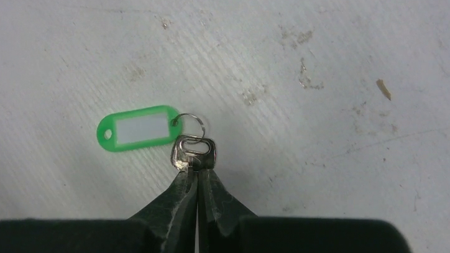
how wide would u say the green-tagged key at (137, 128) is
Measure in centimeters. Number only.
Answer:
2.1
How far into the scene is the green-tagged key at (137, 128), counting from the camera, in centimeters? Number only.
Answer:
15.2
